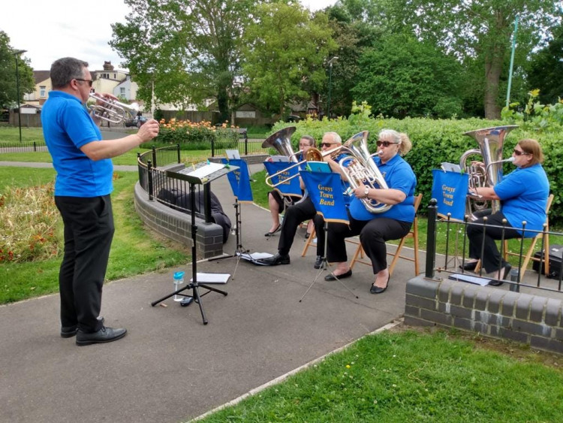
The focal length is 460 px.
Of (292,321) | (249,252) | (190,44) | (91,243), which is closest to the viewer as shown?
(91,243)

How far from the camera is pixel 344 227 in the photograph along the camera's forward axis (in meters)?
5.21

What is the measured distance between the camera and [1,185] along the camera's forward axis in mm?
11539

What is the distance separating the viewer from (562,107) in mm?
9039

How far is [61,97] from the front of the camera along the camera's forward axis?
3.43m

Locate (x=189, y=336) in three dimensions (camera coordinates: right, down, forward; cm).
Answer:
(-78, 107, 393)

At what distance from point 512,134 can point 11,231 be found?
26.3ft

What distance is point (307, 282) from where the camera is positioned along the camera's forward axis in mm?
5293

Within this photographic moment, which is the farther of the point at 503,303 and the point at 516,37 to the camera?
the point at 516,37

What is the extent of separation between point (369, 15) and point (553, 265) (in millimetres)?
52026

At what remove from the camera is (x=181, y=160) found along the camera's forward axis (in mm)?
16500

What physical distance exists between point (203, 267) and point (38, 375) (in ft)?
8.46

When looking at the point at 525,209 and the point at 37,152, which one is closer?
the point at 525,209

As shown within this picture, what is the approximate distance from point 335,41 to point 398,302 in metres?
37.6

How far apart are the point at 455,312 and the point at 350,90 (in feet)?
123

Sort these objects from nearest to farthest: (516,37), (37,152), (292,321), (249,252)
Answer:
(292,321)
(249,252)
(37,152)
(516,37)

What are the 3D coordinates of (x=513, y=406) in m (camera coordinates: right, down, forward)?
(1.42, 1.20, 2.82)

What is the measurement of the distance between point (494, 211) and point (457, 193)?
0.67 metres

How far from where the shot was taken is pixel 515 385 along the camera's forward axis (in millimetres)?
3039

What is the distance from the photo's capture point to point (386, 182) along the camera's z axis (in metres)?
4.88

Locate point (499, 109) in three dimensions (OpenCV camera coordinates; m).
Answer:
(17.33, -8.11, 36.59)

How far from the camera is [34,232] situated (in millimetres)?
6465

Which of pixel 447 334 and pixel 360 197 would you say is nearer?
pixel 447 334
